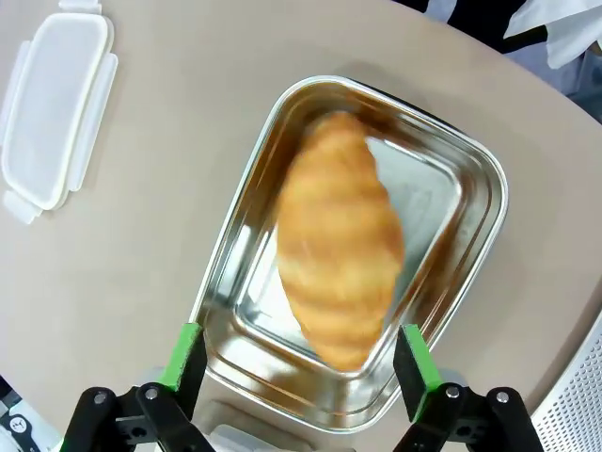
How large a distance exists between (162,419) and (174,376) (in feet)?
0.07

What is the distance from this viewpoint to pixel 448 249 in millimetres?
196

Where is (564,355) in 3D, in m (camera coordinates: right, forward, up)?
(0.210, 0.202, -0.099)

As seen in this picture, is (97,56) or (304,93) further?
(97,56)

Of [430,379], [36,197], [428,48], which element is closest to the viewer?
[430,379]

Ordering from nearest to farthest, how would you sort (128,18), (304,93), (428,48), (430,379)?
(430,379) < (304,93) < (428,48) < (128,18)

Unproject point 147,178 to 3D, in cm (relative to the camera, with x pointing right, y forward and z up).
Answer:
(-11.7, 23.7, 4.1)

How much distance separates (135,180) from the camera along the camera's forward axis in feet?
0.79

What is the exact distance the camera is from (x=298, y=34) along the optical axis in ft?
0.65

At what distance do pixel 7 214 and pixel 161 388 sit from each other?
0.35 meters

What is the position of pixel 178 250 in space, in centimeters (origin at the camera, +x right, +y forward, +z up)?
(-9.3, 24.3, -1.3)

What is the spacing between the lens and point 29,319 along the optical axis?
0.992 ft

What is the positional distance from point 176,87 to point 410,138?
166mm

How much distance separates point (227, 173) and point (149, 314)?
0.448 feet

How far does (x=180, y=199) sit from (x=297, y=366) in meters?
0.15

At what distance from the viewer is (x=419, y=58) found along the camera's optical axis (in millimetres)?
189

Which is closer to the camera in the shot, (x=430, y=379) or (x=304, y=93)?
(x=430, y=379)

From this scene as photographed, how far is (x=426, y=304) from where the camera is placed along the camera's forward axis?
194mm

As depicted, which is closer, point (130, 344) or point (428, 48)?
point (428, 48)

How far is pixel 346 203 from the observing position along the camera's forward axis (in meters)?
0.16

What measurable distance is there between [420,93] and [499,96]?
54 millimetres

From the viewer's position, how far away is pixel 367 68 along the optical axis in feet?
0.64

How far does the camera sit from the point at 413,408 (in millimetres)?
101
